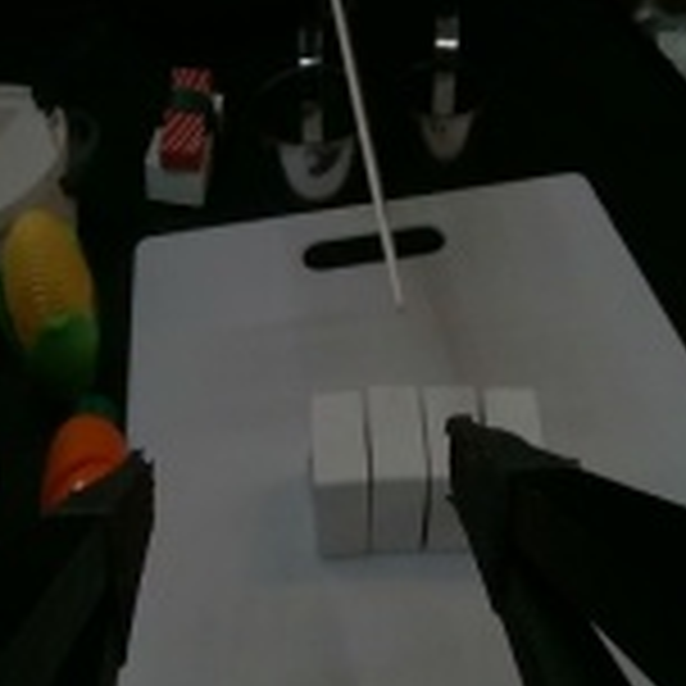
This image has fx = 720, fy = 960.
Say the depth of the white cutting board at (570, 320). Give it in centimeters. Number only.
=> 37.2
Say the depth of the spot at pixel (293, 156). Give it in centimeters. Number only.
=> 42.1
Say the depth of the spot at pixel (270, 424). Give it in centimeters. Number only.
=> 33.2
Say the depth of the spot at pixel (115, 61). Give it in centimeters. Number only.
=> 54.9
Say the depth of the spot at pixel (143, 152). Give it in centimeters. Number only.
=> 47.2
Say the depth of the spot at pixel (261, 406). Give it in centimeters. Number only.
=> 33.9
